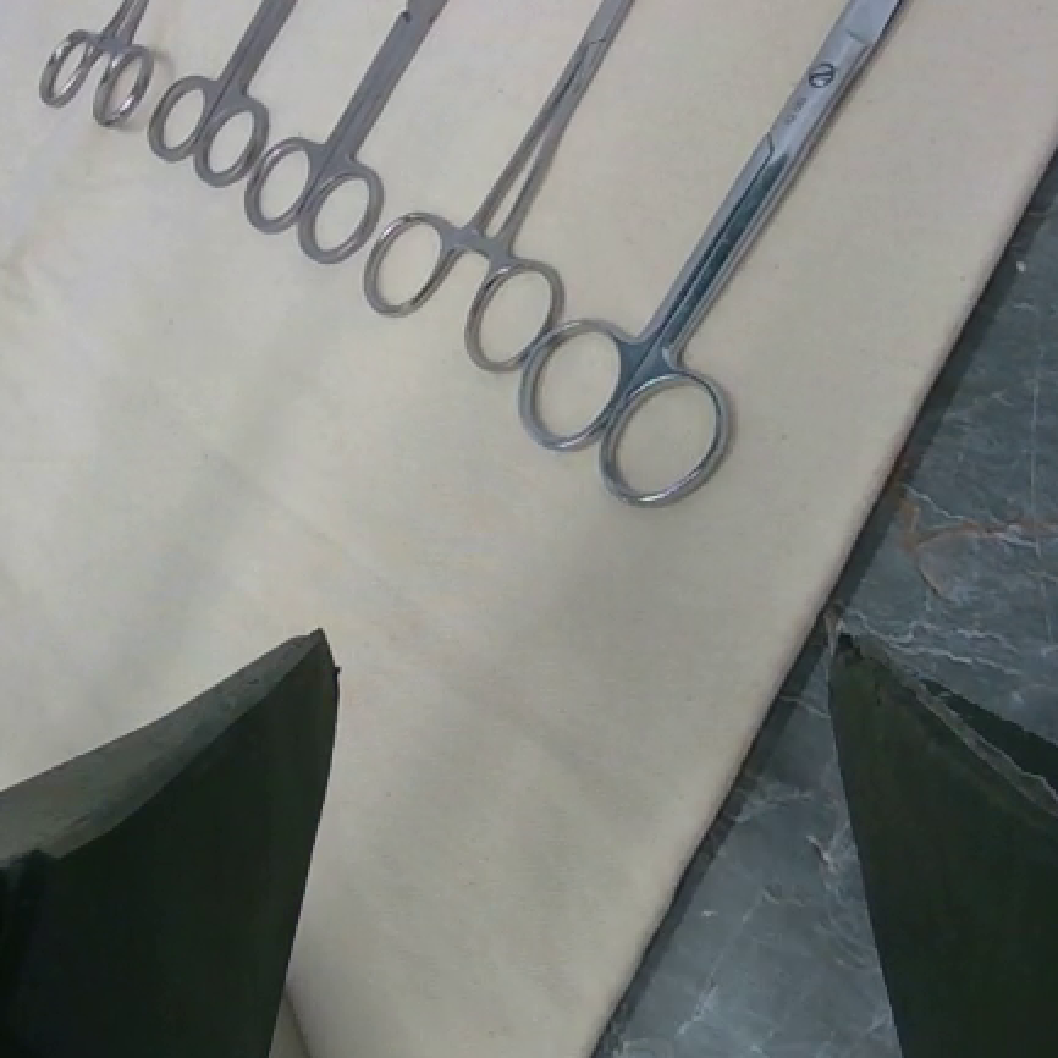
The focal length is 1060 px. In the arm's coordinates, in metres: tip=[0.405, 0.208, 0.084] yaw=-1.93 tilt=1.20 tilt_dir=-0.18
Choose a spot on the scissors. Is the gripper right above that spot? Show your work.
Scissors: pixel (758, 191)
Going straight down, the gripper lands at: (729, 704)
Error right in the picture ~ 0.012 m
Error up in the picture ~ 0.112 m
Picture right, in the arm's axes = (cos(yaw), sin(yaw)) = (cos(-1.93), sin(-1.93)) = (-0.352, -0.936)
Picture up, in the arm's axes = (-sin(yaw), cos(yaw)) = (0.936, -0.352)
Move = error right * picture right + error up * picture up = 0.012 * (-0.352, -0.936) + 0.112 * (0.936, -0.352) = (0.101, -0.051) m
Goal = tip + move = (0.405, 0.208) + (0.101, -0.051) = (0.506, 0.157) m
Distance to move = sqrt(0.101**2 + (-0.051)**2) = 0.113 m
Lined up (within 0.02 m)? 0.113 >= 0.02, so no
